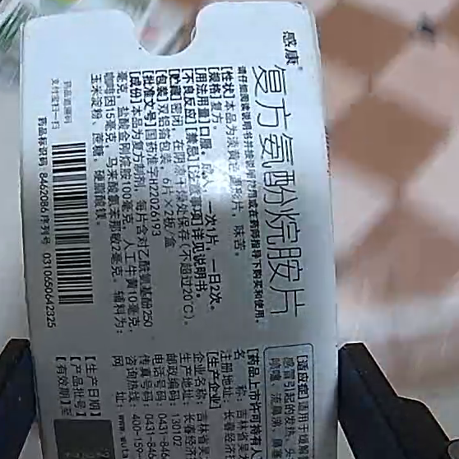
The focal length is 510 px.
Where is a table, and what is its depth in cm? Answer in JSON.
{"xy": [437, 120], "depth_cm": 21.7}
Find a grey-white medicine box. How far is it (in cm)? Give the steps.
Location: (182, 252)
Edges: (26, 301), (335, 284)
Apparent size = sqrt((335 - 26)^2 + (301 - 284)^2) = 309 px
Real size: about 6.1 cm
Distance = focal length * real size / apparent size = 510 * 6.1 / 309 = 10.1 cm
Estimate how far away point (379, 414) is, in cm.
8.1
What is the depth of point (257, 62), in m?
0.099
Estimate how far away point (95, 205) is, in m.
0.096
